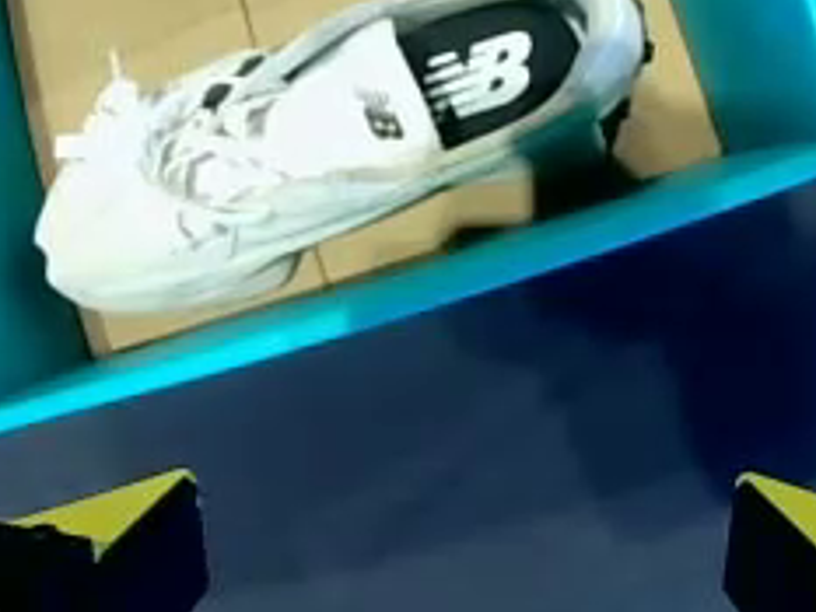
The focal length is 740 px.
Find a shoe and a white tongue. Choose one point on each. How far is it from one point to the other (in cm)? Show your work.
Shoe: pixel (190, 190), depth ~ 27.7 cm
White tongue: pixel (355, 113), depth ~ 26.3 cm
Offset in the image plane ~ 7.4 cm
Depth offset = 27.7 - 26.3 = 1.4 cm
Total distance = sqrt(offset in the image plane**2 + depth offset**2) = sqrt(7.4**2 + 1.4**2) = 7.5 cm
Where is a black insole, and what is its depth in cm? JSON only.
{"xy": [485, 61], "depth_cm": 31.4}
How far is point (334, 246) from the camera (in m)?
0.365
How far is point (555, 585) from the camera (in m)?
0.369
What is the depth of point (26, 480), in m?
0.376
